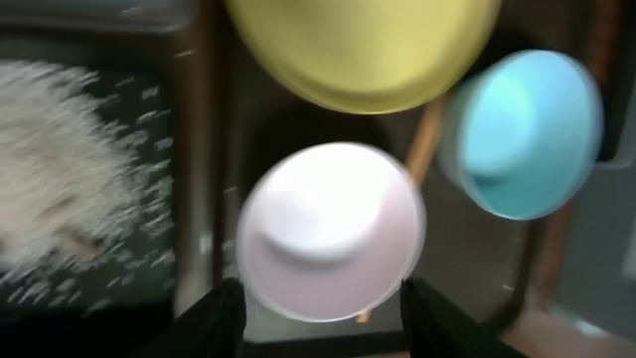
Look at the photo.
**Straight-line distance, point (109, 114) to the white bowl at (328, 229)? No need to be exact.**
Point (109, 114) and the white bowl at (328, 229) sit about 17 cm from each other.

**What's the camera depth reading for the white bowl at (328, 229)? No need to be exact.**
The depth of the white bowl at (328, 229) is 25 cm.

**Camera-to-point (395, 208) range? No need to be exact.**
Point (395, 208) has a depth from the camera of 23 cm.

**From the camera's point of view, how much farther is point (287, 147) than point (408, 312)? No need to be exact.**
In this image, point (287, 147) is behind point (408, 312) by roughly 14 cm.

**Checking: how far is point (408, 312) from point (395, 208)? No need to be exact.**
A straight line from point (408, 312) to point (395, 208) would be 15 cm long.

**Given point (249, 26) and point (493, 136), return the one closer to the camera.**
Comparing point (249, 26) with point (493, 136), the nearer to the camera is point (249, 26).

